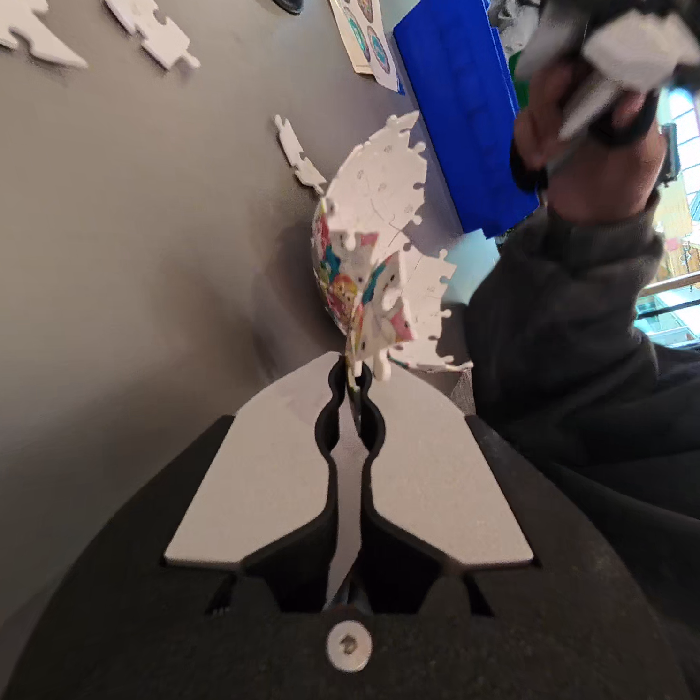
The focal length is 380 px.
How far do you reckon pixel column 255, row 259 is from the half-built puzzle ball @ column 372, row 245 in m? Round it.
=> ~0.07 m
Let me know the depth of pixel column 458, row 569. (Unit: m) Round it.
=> ~0.06 m
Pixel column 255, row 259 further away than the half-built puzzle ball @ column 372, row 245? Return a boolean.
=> True
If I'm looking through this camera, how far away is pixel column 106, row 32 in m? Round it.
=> ~0.16 m
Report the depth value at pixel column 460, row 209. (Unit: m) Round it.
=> ~0.56 m
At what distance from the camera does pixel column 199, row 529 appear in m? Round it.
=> ~0.07 m
